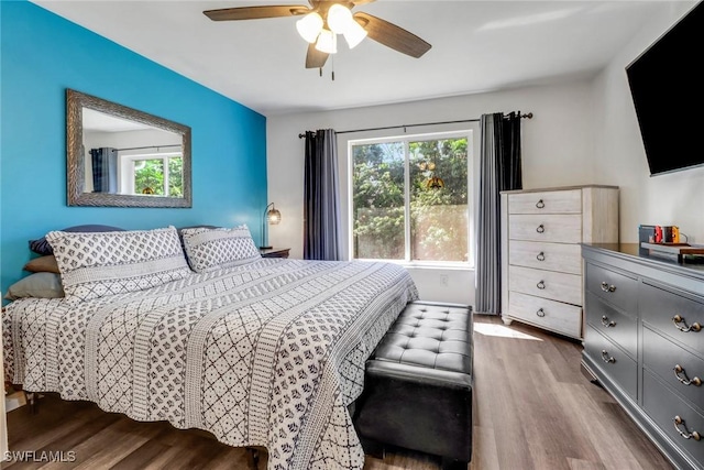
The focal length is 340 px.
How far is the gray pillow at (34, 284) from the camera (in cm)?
188.9
